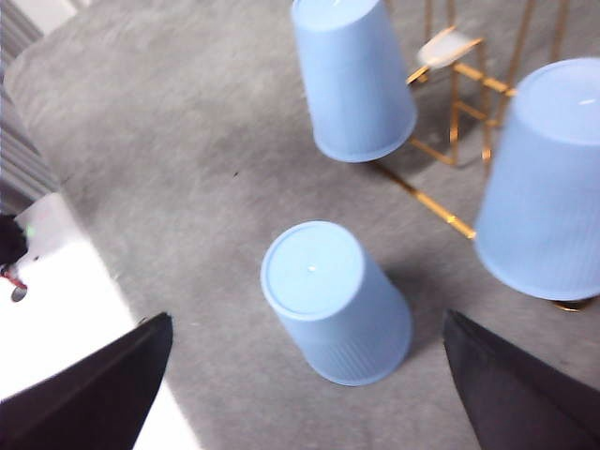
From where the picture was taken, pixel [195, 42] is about 53 cm away.
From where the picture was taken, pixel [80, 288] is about 40 cm away.
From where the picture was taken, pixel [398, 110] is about 29 cm away.
